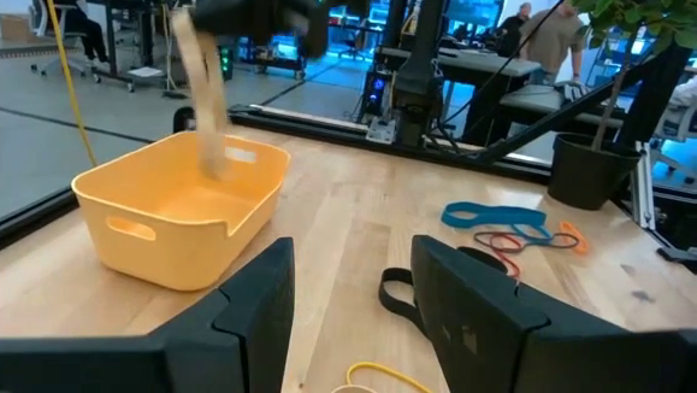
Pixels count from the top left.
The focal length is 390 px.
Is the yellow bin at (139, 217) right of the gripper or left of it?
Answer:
Left
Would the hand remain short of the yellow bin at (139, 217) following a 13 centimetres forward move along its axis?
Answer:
Yes
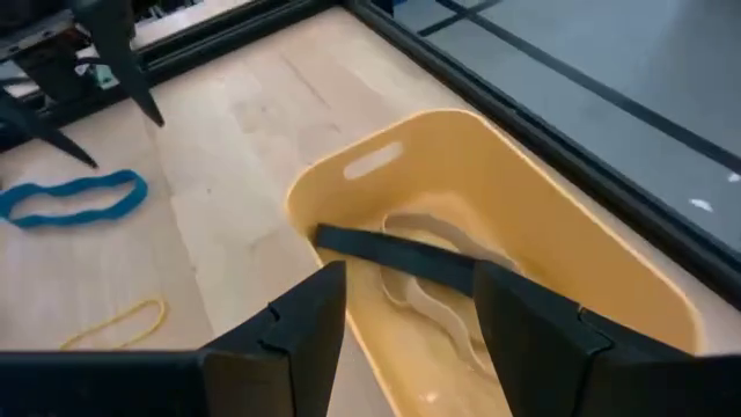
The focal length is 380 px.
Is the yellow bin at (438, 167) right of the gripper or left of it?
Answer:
Right
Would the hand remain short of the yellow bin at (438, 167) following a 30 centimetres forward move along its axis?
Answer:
No
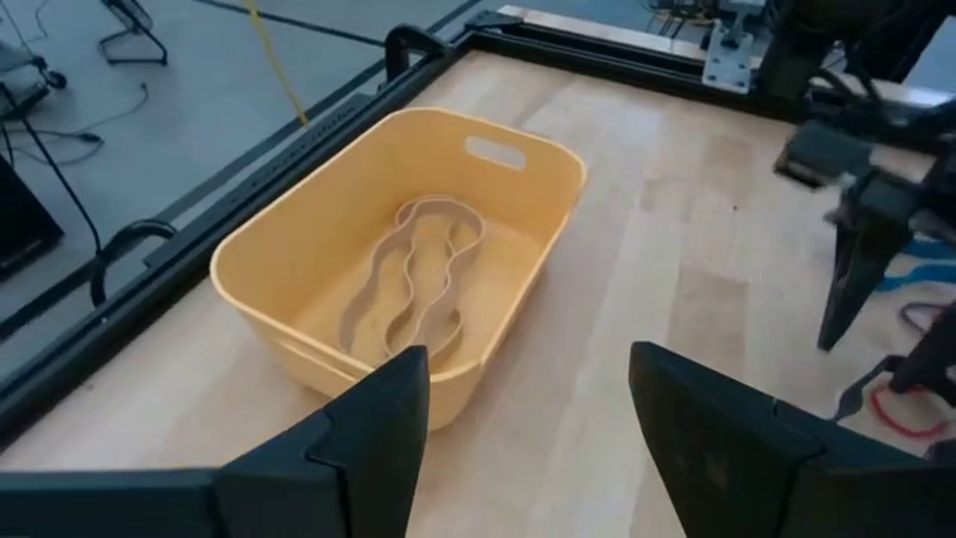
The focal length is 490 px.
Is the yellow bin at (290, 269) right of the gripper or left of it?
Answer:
Left
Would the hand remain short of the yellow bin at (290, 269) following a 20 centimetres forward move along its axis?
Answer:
No
